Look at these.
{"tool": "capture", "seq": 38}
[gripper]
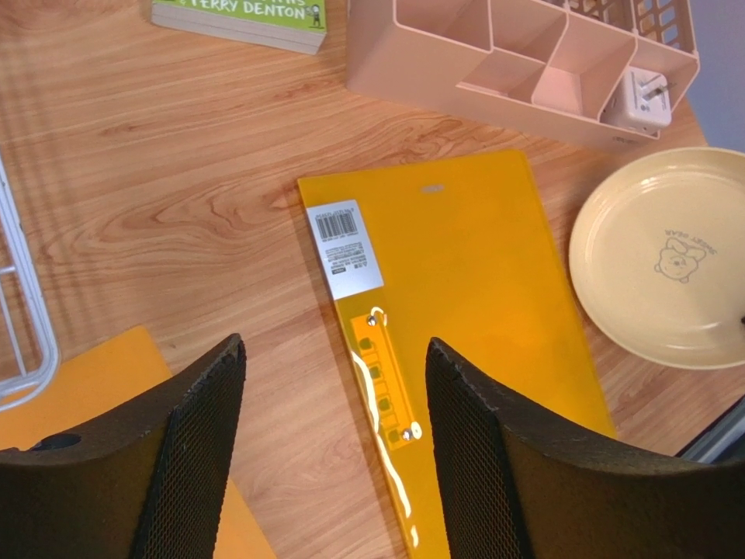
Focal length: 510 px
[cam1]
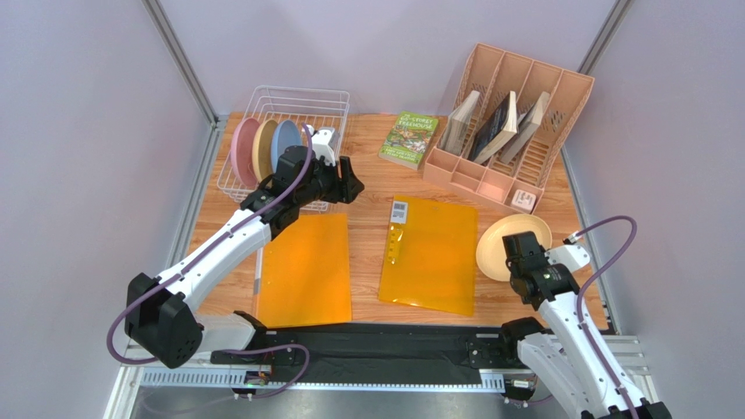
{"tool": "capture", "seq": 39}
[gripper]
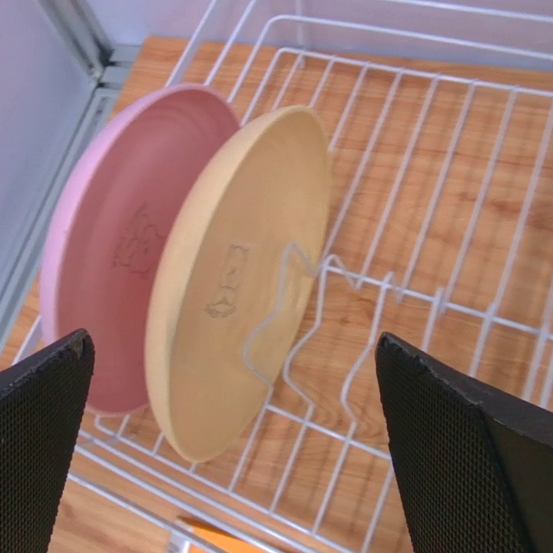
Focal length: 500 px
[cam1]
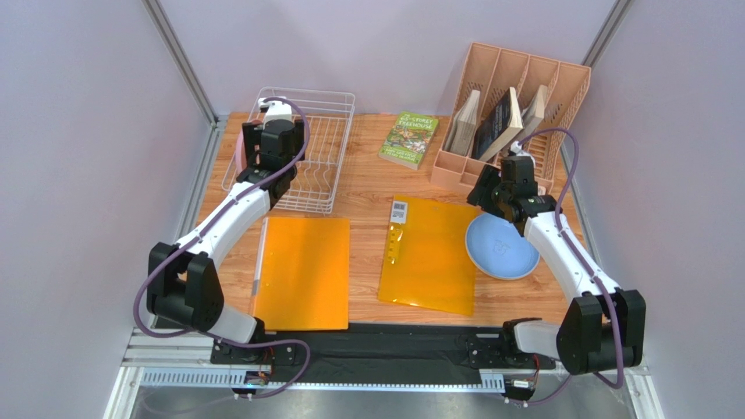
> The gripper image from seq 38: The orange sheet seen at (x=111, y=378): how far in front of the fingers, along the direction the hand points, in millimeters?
76 mm.
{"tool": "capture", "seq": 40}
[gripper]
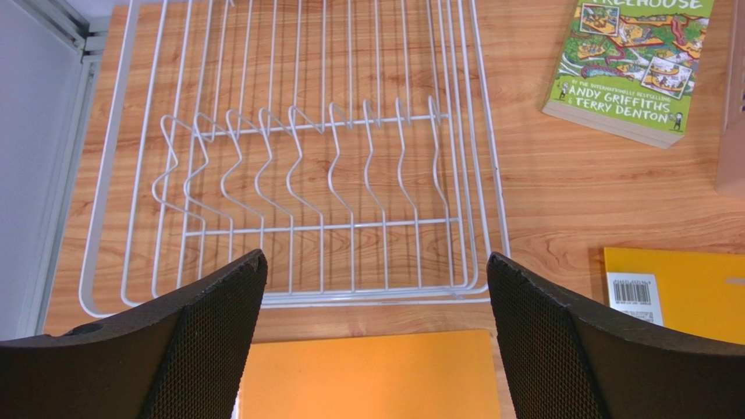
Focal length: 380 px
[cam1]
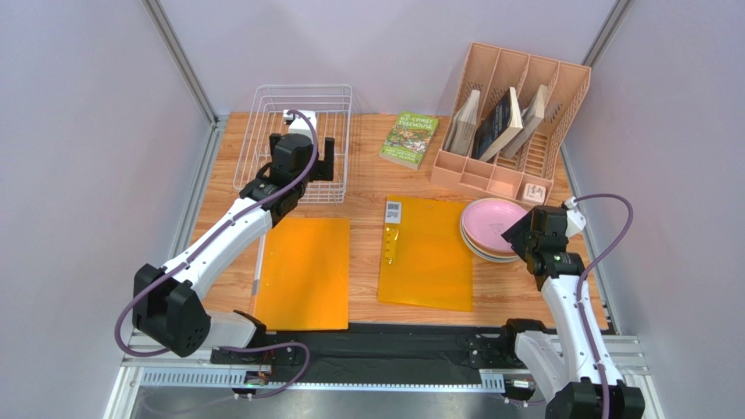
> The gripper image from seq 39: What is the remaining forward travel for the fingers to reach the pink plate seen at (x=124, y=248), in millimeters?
97 mm forward.
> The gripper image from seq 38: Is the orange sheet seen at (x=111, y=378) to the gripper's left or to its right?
I'd say left.
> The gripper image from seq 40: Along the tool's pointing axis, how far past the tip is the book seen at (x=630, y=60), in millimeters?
291 mm.
